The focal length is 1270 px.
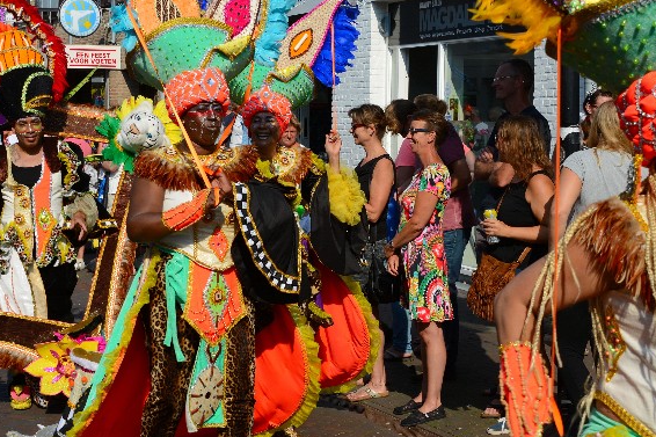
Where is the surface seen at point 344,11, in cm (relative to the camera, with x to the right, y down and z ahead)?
(11, -138, 849)

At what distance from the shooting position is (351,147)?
52.2ft

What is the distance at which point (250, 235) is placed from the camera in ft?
19.0

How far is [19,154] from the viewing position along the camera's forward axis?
8632 mm

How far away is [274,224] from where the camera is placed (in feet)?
19.3

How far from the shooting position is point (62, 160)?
8699mm

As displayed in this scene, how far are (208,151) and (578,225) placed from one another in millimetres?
2881

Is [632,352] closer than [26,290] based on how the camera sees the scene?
Yes

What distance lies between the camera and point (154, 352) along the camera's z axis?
19.1 feet

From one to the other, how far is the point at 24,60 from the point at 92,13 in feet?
25.7

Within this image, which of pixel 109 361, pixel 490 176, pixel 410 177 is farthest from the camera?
pixel 410 177

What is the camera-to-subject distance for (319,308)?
22.7 feet

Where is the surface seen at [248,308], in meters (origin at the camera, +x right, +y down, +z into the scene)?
(-0.37, 0.42, 5.90)

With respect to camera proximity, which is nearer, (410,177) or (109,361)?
(109,361)

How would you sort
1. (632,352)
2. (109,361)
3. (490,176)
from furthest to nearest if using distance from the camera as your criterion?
(490,176) > (109,361) > (632,352)

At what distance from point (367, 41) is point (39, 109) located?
24.0 feet

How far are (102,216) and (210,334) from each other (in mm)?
3907

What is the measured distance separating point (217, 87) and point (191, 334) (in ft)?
3.68

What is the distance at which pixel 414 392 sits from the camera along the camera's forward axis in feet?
28.3

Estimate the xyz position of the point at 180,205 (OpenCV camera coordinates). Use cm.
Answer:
(-65, -6, 561)

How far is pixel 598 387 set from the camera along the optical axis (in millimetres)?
3328

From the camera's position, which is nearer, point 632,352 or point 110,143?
point 632,352

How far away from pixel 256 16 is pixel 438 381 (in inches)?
96.8
